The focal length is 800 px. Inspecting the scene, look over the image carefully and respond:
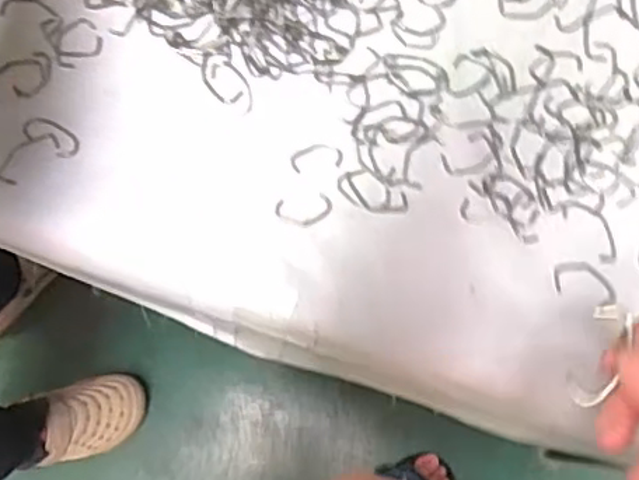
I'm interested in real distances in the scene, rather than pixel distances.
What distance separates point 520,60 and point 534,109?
3.2 centimetres

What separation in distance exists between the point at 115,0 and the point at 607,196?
32.0 cm

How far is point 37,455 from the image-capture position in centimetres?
108.9

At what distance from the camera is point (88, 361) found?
1.219 m

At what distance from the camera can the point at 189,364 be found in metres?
1.201

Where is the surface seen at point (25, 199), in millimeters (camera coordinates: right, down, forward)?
(-168, -23, 456)

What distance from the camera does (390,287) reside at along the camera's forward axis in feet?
1.484

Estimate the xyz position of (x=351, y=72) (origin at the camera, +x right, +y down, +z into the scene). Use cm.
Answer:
(1.9, -10.2, 48.3)

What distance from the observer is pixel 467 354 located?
0.449 meters

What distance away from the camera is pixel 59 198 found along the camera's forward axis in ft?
1.506

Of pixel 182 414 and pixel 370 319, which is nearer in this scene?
pixel 370 319

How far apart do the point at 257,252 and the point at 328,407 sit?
31.08 inches

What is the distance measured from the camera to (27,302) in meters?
1.179

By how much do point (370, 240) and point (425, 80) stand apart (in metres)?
0.106

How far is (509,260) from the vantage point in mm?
460

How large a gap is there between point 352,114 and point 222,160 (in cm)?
8.3

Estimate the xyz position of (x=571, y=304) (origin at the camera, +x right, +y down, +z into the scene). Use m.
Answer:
(0.141, 0.036, 0.455)

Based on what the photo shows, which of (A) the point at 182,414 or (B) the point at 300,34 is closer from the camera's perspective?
(B) the point at 300,34

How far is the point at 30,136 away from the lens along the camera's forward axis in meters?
0.466

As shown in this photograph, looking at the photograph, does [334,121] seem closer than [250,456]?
Yes

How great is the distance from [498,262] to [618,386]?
0.616ft
